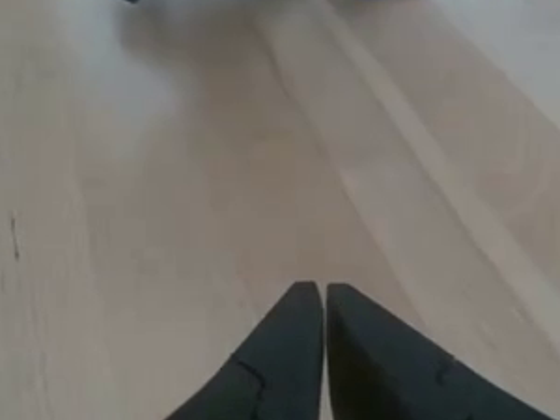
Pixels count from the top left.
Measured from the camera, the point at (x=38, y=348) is 7.4 inches away.
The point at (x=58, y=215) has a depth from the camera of 9.0 inches.
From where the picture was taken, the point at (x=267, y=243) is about 8.5 inches away.
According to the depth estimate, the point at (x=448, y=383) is 2.8 inches from the camera.
